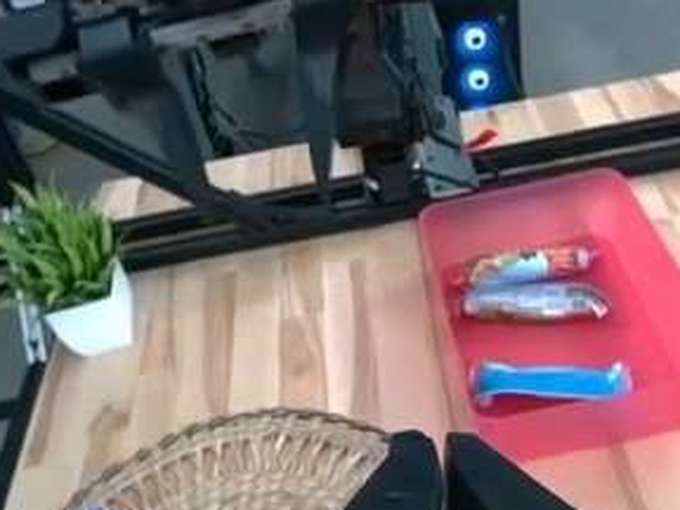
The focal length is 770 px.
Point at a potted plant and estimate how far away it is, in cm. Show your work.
Pixel: (62, 275)
Edges: (9, 223), (132, 315)
Size in pixels = sqrt((132 - 9)^2 + (315 - 223)^2) = 154 px
True size: about 13.0 cm
Distance = focal length * true size / size in pixels = 770 * 13.0 / 154 = 65.0 cm
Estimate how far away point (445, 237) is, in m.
0.712
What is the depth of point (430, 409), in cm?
62.1
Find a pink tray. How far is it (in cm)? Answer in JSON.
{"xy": [655, 334], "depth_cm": 63.1}
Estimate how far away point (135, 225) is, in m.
0.838
